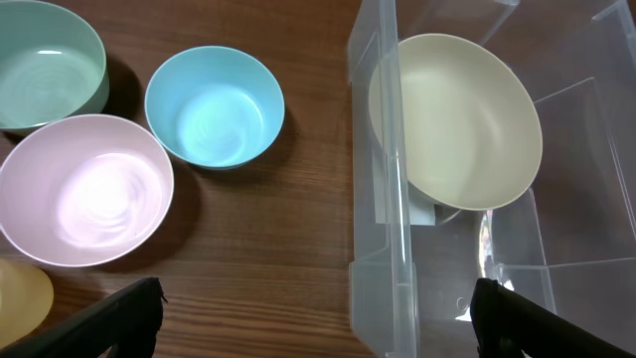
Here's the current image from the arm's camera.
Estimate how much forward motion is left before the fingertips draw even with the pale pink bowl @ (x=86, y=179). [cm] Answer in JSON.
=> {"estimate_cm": 18.1}
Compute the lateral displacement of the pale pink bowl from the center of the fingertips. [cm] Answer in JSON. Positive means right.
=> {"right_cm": -20.4}
